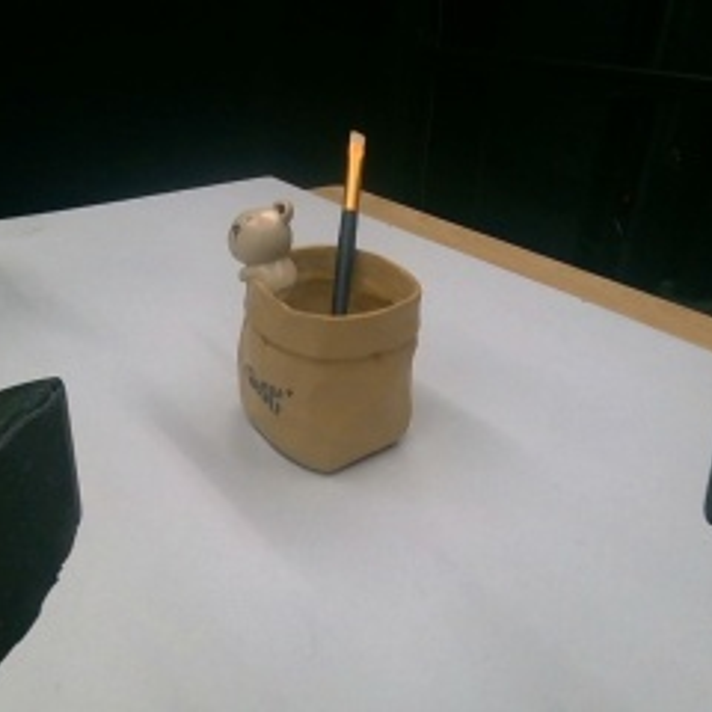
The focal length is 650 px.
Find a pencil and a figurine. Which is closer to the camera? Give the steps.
Pencil: pixel (348, 235), depth ≈ 29.4 cm
Figurine: pixel (259, 238), depth ≈ 26.4 cm
Compare the depths: 26.4 < 29.4
Closer: figurine
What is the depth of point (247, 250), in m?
0.27
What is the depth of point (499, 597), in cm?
22.6
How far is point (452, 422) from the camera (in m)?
0.32
